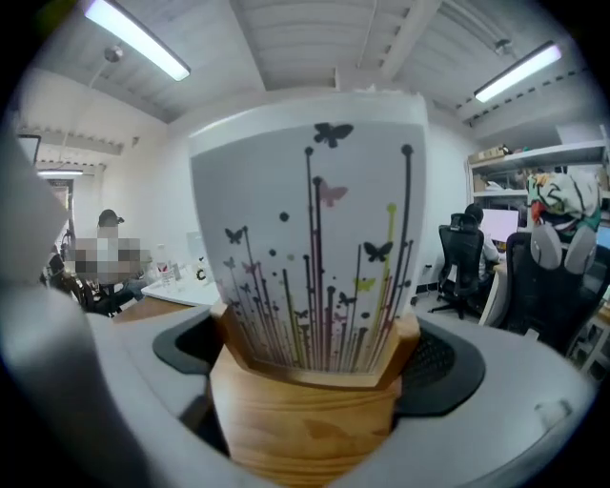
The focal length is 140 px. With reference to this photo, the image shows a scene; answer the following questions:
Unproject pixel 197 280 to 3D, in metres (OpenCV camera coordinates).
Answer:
(-0.581, 0.204, 0.656)

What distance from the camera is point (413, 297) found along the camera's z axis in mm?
1598

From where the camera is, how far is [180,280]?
641 mm

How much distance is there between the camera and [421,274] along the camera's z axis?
1.540 meters

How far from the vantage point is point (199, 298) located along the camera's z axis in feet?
1.618

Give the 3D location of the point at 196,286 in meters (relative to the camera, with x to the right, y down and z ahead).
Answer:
(-0.536, 0.215, 0.593)

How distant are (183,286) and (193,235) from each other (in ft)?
1.136

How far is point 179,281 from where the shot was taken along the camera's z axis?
0.625 m

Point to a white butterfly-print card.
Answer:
(315, 230)

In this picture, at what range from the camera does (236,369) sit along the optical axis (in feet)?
0.832

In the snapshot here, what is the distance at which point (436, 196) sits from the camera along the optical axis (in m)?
1.362

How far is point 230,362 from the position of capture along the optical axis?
0.268 metres
